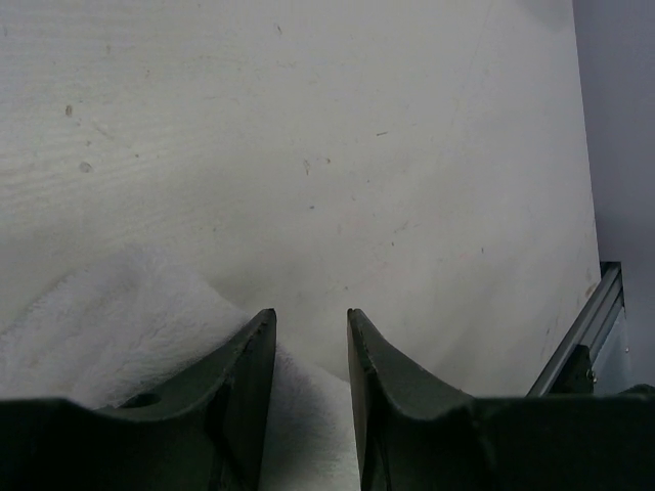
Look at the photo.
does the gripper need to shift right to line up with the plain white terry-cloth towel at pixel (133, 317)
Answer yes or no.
no
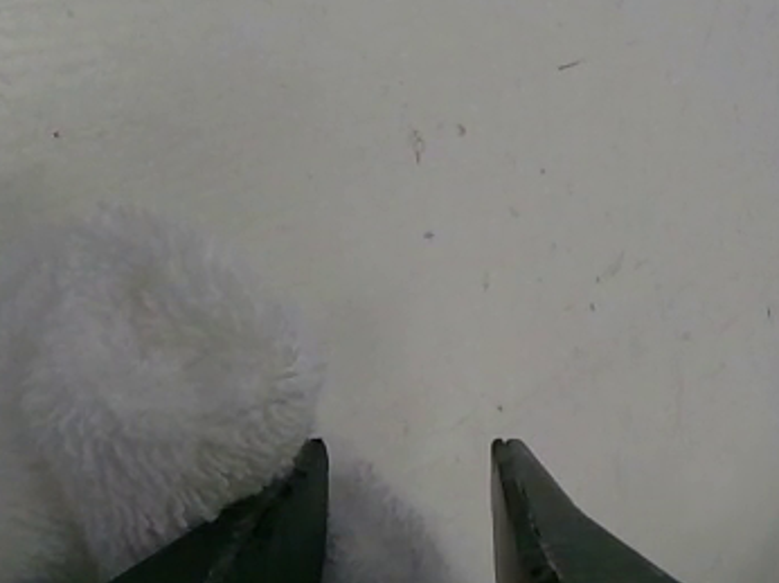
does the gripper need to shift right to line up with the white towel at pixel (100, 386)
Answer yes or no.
no
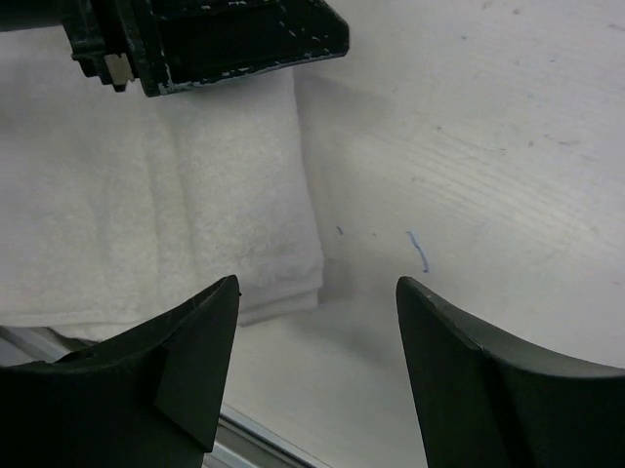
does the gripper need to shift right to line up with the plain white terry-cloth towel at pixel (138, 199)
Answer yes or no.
no
